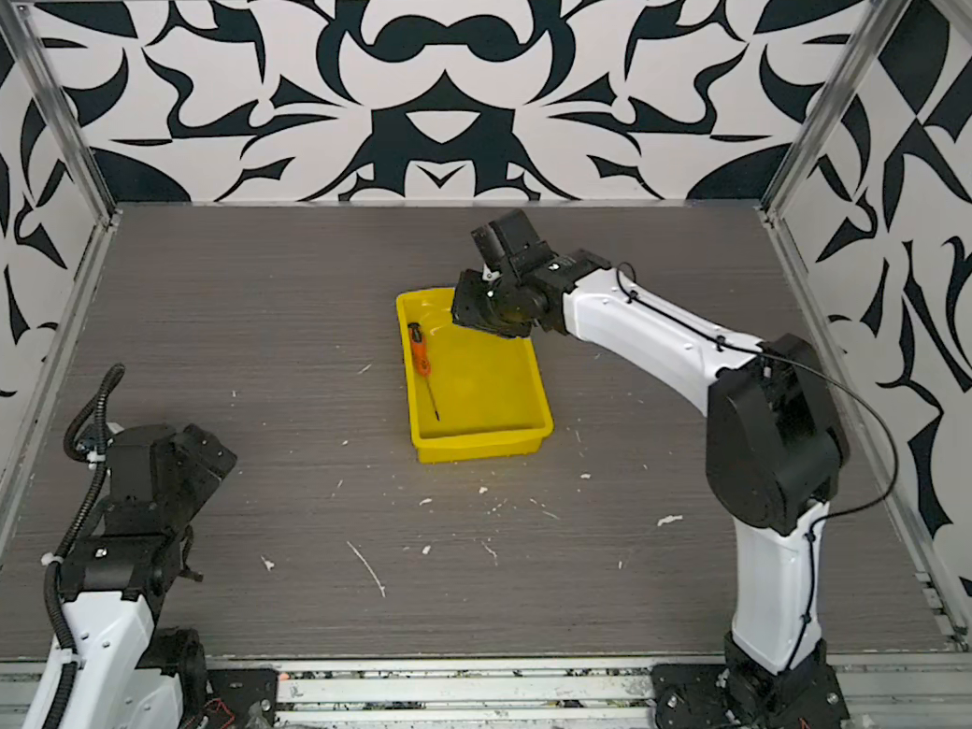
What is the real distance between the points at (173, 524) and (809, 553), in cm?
55.5
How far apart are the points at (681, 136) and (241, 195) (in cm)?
76.6
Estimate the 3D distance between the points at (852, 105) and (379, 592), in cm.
98.1
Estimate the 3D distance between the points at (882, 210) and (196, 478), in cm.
98.6
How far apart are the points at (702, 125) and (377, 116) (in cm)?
53.6
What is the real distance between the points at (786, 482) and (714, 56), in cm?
74.5
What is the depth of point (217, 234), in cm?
126.1
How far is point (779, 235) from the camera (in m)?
1.26
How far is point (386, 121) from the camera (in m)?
1.15
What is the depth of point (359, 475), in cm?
92.6
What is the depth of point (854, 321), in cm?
106.4
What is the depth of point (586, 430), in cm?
96.6
